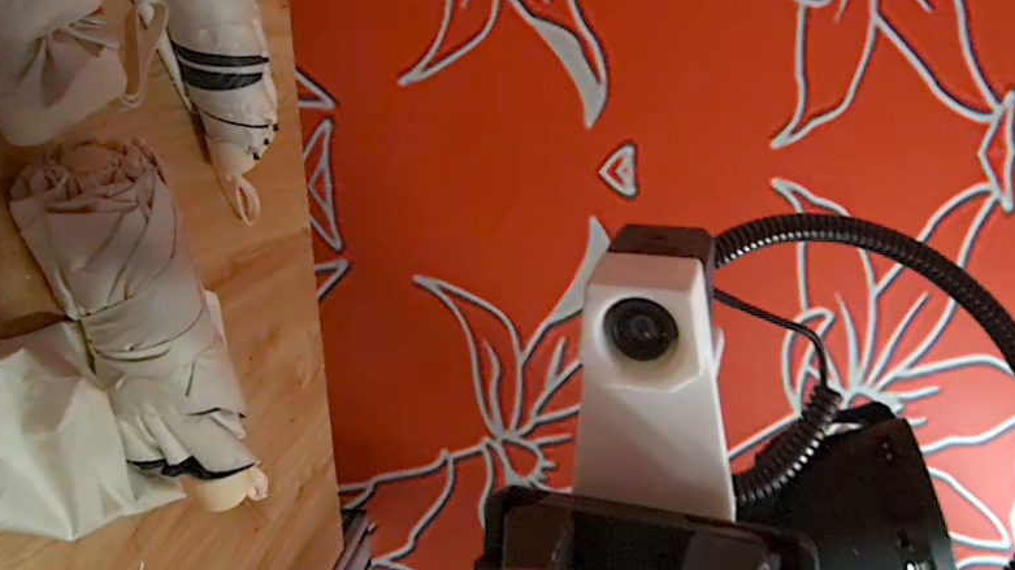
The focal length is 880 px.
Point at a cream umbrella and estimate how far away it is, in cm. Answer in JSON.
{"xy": [95, 212], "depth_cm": 33.3}
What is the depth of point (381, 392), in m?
0.809
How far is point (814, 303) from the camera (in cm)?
74.5
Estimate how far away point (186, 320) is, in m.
0.375
